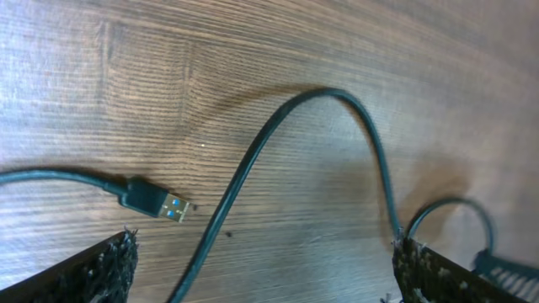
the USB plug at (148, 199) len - 3 cm
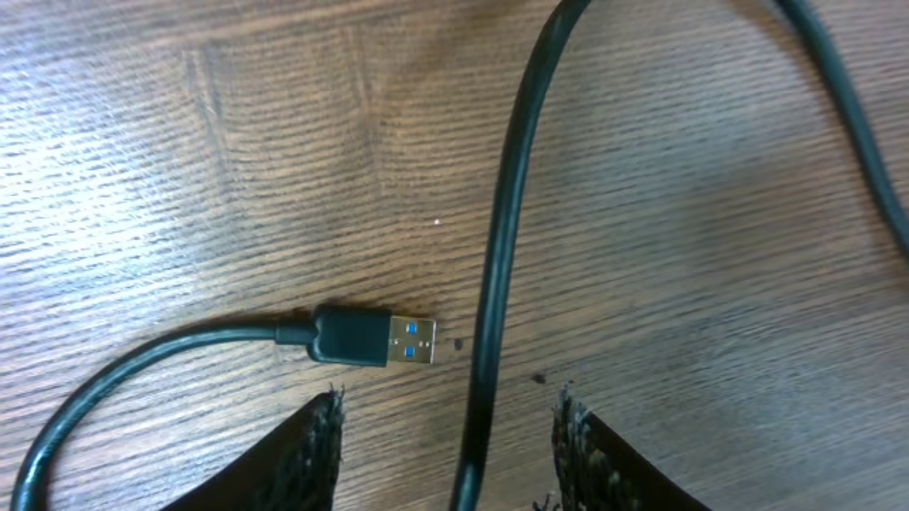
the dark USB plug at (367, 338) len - 3 cm
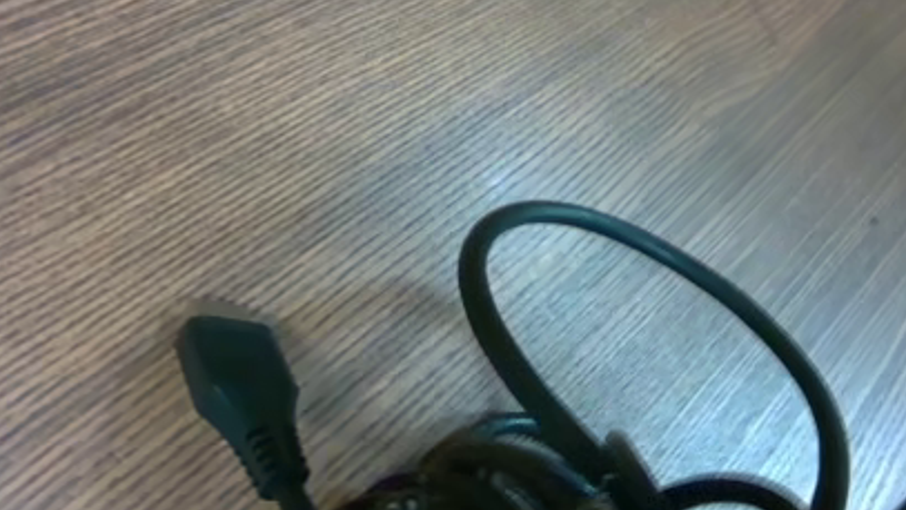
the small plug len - 4 cm
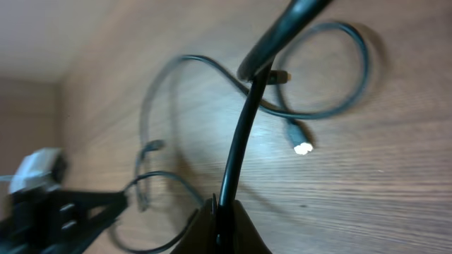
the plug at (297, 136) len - 3 cm
